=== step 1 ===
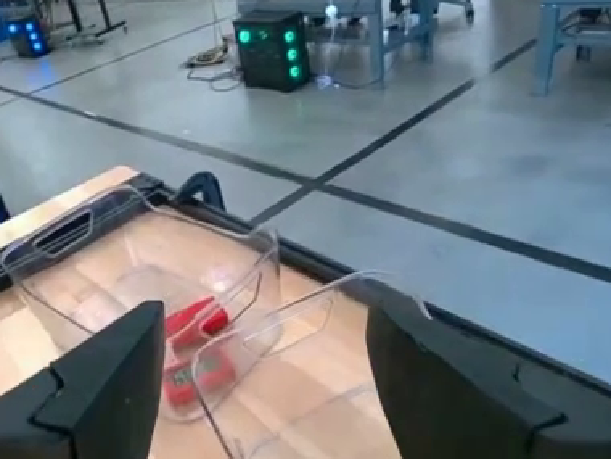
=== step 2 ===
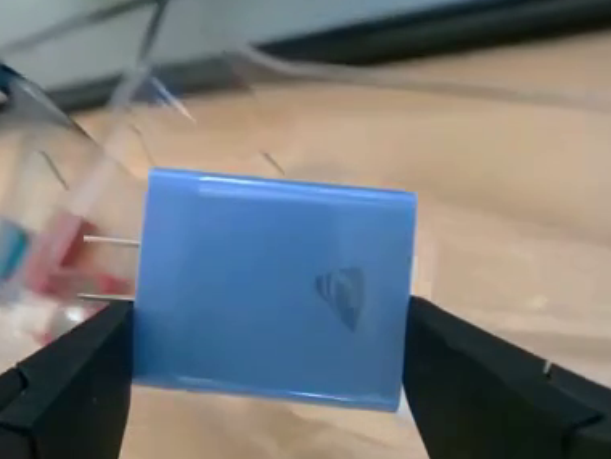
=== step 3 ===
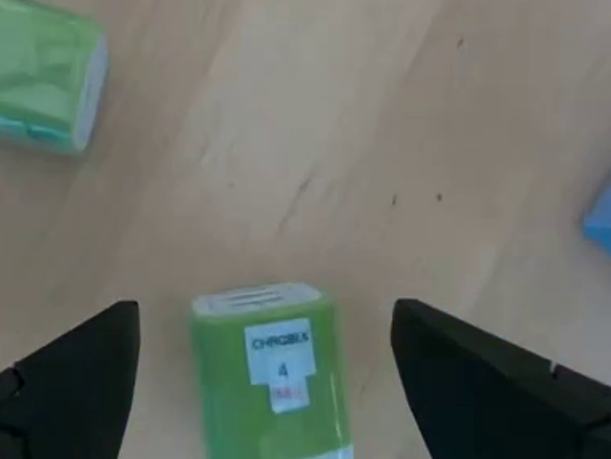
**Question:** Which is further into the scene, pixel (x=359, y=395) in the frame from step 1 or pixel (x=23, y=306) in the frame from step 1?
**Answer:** Pixel (x=23, y=306) in the frame from step 1, it's more distant.

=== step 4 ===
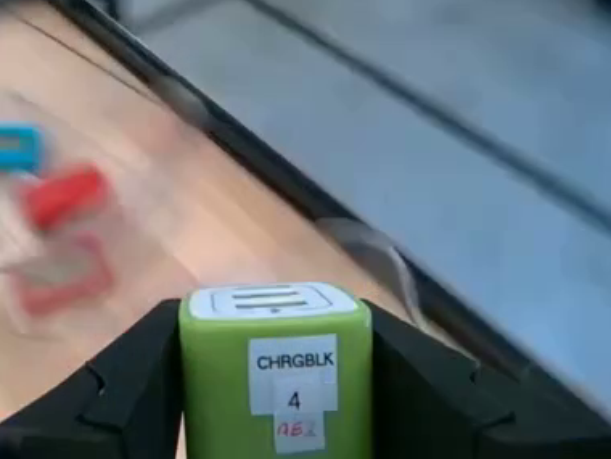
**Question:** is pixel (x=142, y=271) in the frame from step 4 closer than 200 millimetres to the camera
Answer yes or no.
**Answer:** no

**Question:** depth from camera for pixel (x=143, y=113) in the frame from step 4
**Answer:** Estimated at 451 millimetres.

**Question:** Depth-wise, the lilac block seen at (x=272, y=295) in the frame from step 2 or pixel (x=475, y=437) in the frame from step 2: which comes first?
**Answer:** Pixel (x=475, y=437) in the frame from step 2 is in front.

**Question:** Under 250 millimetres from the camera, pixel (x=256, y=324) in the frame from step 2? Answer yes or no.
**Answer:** yes

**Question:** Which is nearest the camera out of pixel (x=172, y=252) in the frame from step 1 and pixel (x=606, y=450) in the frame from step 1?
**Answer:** Pixel (x=606, y=450) in the frame from step 1 is nearer.

